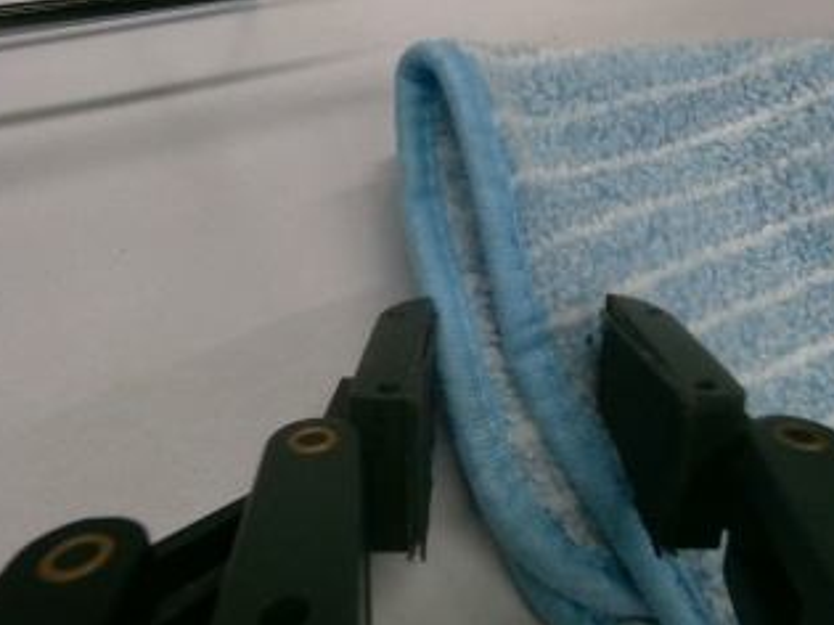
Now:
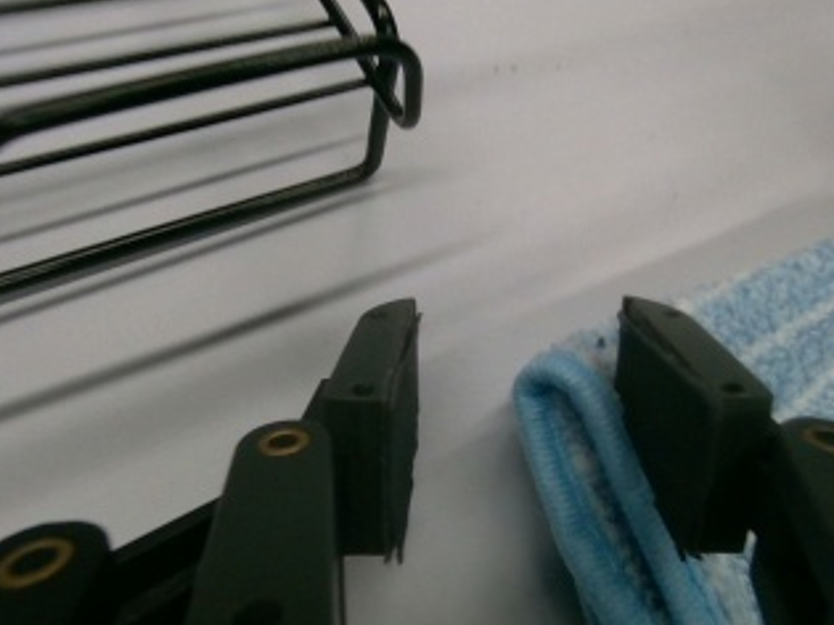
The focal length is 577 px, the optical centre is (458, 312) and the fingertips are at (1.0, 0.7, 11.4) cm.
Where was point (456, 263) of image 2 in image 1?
[336, 68]
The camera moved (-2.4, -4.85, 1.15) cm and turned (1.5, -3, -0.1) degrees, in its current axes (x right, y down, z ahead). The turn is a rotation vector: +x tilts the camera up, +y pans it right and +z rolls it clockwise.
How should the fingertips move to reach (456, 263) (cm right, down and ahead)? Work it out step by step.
In image 1: (336, 68)
Lens distortion: small
Corrected for the turn = (336, 68) rotated by (-1.5, 3, 0.1) degrees = (369, 88)
Shift in y = 88 - 263 = -175 px
Pixels from centre = 88 - 312 = -224 px
Depth = (focal length * move down - pixels from centre * move ahead) / shift = (577 * (-4.85) - (-224) * 1.15) / (-175) = (-2798.45 - (-257.6)) / (-175) = -2540.85 / (-175) = 14.5 cm
Right of the camera = (x - centre x) * depth / focal length = (456 - 458) * 14.5 / 577 = -0.1 cm
Down from the camera = (y - centre y) * depth / focal length = (263 - 312) * 14.5 / 577 = -1.2 cm
Offset = (right, down, depth) - fingertips = (-0.1, -1.2, 14.5) - (1.0, 0.7, 11.4) = (-1.1, -1.9, 3.1) cm
Between the fingers? no
